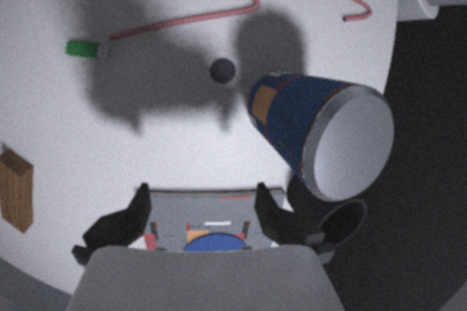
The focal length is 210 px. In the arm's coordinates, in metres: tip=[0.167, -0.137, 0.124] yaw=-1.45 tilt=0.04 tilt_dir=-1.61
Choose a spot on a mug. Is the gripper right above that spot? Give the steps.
Mug: at (320, 209)
Spot straight below the gripper: (199, 150)
Error right in the image ≈ 0.111 m
Error up in the image ≈ -0.036 m
Image right, in the arm's axes = (cos(yaw), sin(yaw)) = (cos(-1.45), sin(-1.45)) = (0.121, -0.993)
Image up, in the arm's axes = (-sin(yaw), cos(yaw)) = (0.993, 0.121)
Move = error right × image right + error up × image up = 0.111 × (0.121, -0.993) + (-0.036) × (0.993, 0.121) = (-0.022, -0.115) m
Goal = tip + move = (0.167, -0.137) + (-0.022, -0.115) = (0.145, -0.252) m
Length of the move = √((-0.022)² + (-0.115)²) = 0.117 m
Lined up (within 0.02 m)? 0.117 ≥ 0.02, so no
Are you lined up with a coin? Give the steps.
Coin: at (223, 70)
Spot straight below the gripper: (199, 150)
Error right in the image ≈ 0.022 m
Error up in the image ≈ 0.080 m
Image right, in the arm's axes = (cos(yaw), sin(yaw)) = (cos(-1.45), sin(-1.45)) = (0.121, -0.993)
Image up, in the arm's axes = (-sin(yaw), cos(yaw)) = (0.993, 0.121)
Move = error right × image right + error up × image up = 0.022 × (0.121, -0.993) + 0.080 × (0.993, 0.121) = (0.082, -0.012) m
Goal = tip + move = (0.167, -0.137) + (0.082, -0.012) = (0.249, -0.149) m
Length of the move = √(0.082² + (-0.012)²) = 0.083 m
Lined up (within 0.02 m)? 0.083 ≥ 0.02, so no
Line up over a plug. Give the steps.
Plug: at (87, 49)
Spot straight below the gripper: (199, 150)
Error right in the image ≈ -0.106 m
Error up in the image ≈ 0.106 m
Image right, in the arm's axes = (cos(yaw), sin(yaw)) = (cos(-1.45), sin(-1.45)) = (0.121, -0.993)
Image up, in the arm's axes = (-sin(yaw), cos(yaw)) = (0.993, 0.121)
Move = error right × image right + error up × image up = -0.106 × (0.121, -0.993) + 0.106 × (0.993, 0.121) = (0.092, 0.118) m
Goal = tip + move = (0.167, -0.137) + (0.092, 0.118) = (0.259, -0.019) m
Length of the move = √(0.092² + 0.118²) = 0.150 m
Lined up before the move (within 0.02 m)? 0.150 ≥ 0.02, so no
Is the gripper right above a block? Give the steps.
Block: at (15, 189)
Spot straight below the gripper: (199, 150)
Error right in the image ≈ -0.240 m
Error up in the image ≈ -0.044 m
Image right, in the arm's axes = (cos(yaw), sin(yaw)) = (cos(-1.45), sin(-1.45)) = (0.121, -0.993)
Image up, in the arm's axes = (-sin(yaw), cos(yaw)) = (0.993, 0.121)
Move = error right × image right + error up × image up = -0.240 × (0.121, -0.993) + (-0.044) × (0.993, 0.121) = (-0.073, 0.233) m
Goal = tip + move = (0.167, -0.137) + (-0.073, 0.233) = (0.094, 0.096) m
Length of the move = √((-0.073)² + 0.233²) = 0.244 m
Lined up (within 0.02 m)? 0.244 ≥ 0.02, so no
